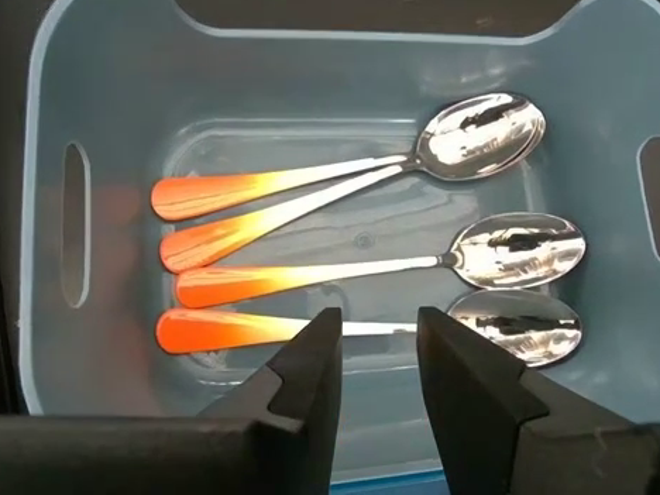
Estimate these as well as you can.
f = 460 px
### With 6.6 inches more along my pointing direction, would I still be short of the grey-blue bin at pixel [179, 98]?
No

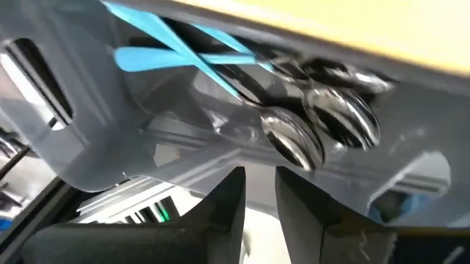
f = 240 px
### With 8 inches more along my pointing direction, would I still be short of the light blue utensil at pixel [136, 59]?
No

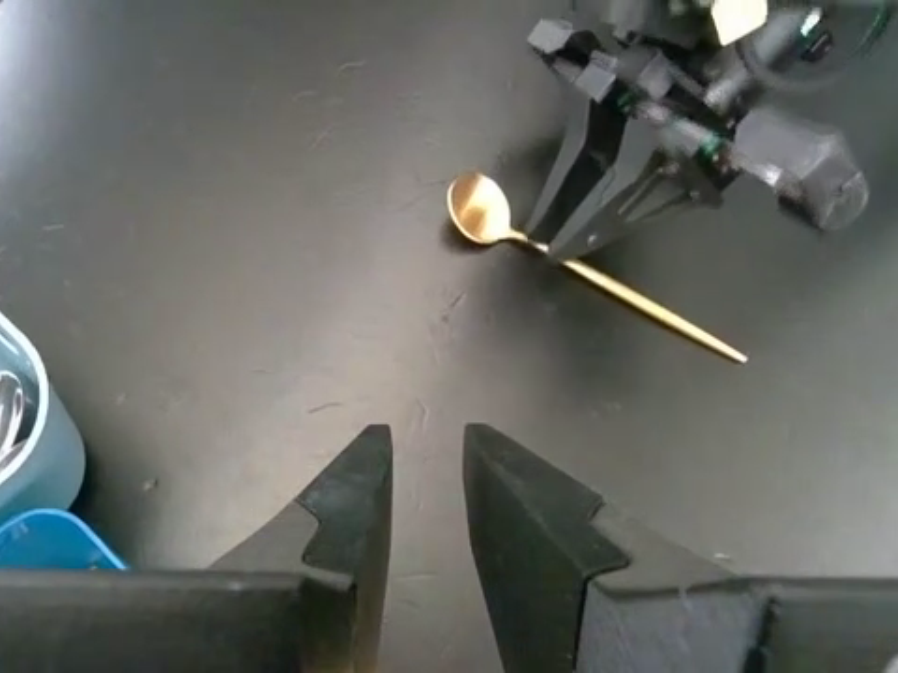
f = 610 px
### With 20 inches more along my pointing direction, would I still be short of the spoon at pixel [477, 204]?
No

